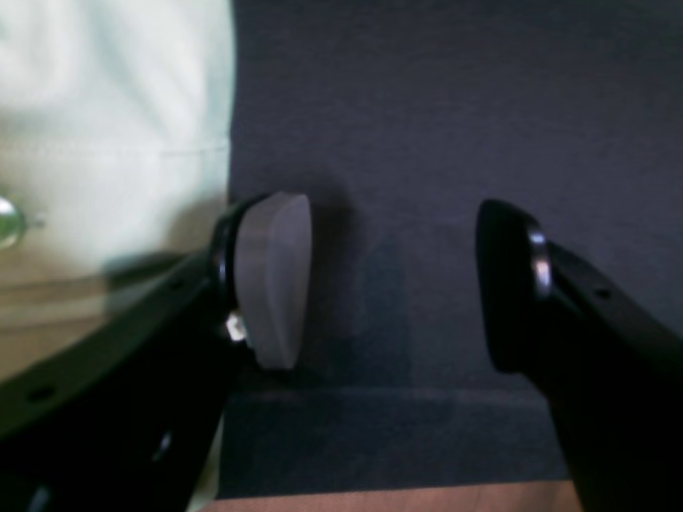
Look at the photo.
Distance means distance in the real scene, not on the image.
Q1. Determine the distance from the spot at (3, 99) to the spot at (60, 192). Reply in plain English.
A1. The segment joining the spot at (3, 99) and the spot at (60, 192) has a length of 3.0 centimeters.

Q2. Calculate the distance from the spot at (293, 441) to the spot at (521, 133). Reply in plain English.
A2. The real-world distance between the spot at (293, 441) and the spot at (521, 133) is approximately 17.3 centimeters.

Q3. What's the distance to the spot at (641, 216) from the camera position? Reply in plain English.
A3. The z-distance from the camera to the spot at (641, 216) is 19.4 centimeters.

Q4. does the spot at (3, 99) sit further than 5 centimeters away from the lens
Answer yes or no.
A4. yes

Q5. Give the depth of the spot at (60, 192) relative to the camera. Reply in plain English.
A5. The distance from the camera to the spot at (60, 192) is 14.3 centimeters.

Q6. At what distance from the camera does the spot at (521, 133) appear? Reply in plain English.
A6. Looking through the camera, the spot at (521, 133) is about 17.2 centimeters away.

